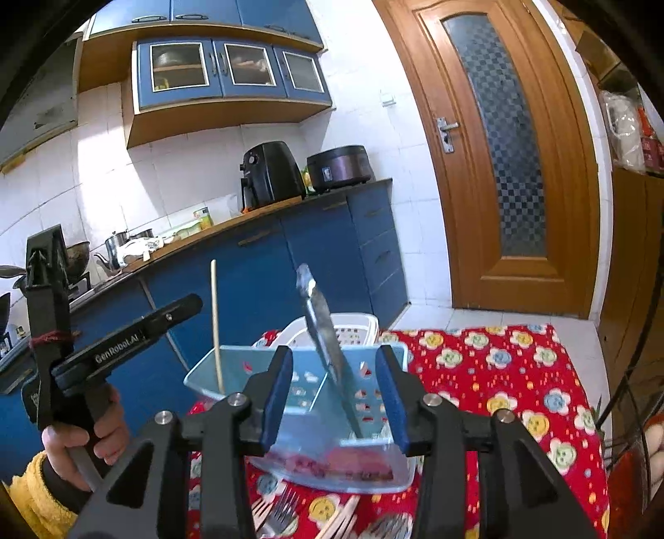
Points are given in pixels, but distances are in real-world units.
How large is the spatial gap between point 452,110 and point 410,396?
1.309 meters

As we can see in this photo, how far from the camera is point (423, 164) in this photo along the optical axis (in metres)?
1.148

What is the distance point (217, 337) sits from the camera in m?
0.243

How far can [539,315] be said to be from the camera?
1.051 meters

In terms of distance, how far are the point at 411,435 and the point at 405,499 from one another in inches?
7.38

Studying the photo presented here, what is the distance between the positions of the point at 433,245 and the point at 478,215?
0.329 metres

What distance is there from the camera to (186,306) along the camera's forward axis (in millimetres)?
188

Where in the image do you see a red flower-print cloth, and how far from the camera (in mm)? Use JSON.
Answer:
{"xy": [498, 373], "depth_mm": 268}

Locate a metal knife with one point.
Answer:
[328,353]

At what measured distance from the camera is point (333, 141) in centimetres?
138.3

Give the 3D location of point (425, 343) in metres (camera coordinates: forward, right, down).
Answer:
(0.379, 0.148, 0.088)

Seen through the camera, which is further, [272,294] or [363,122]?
[363,122]

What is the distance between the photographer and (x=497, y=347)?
0.311 m

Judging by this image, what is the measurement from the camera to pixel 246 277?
2.381ft

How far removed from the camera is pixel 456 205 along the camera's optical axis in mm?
1120

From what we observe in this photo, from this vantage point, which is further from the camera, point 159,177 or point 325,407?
point 159,177

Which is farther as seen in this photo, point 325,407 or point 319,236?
point 319,236

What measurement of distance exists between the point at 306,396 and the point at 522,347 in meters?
0.309

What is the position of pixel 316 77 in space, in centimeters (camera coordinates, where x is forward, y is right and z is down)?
(111.2, -9.8, -123.9)
